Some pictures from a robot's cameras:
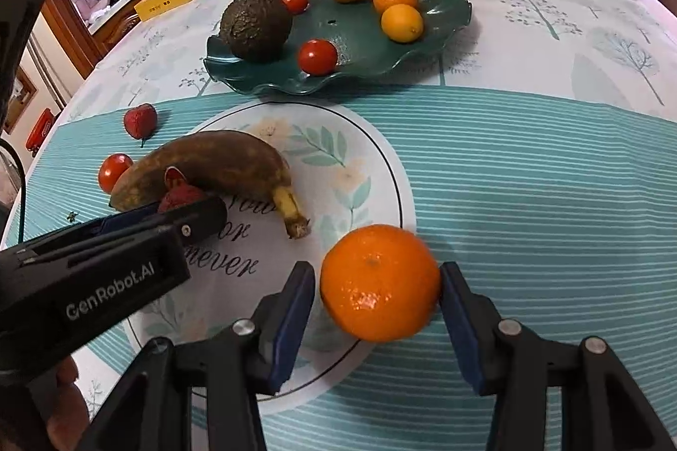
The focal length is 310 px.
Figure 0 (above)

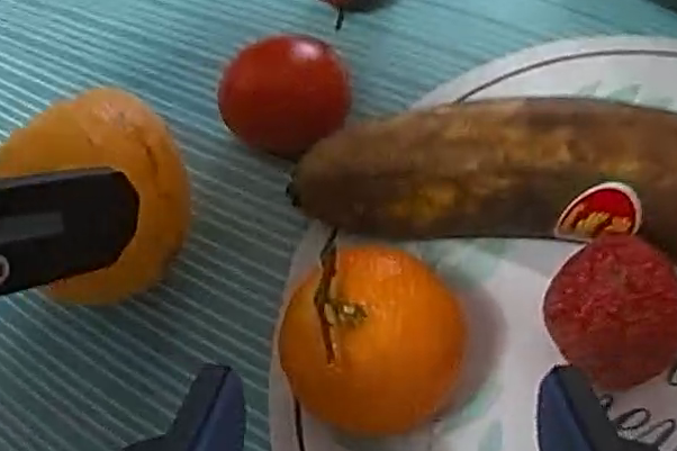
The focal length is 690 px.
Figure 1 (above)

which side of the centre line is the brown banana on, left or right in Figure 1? right
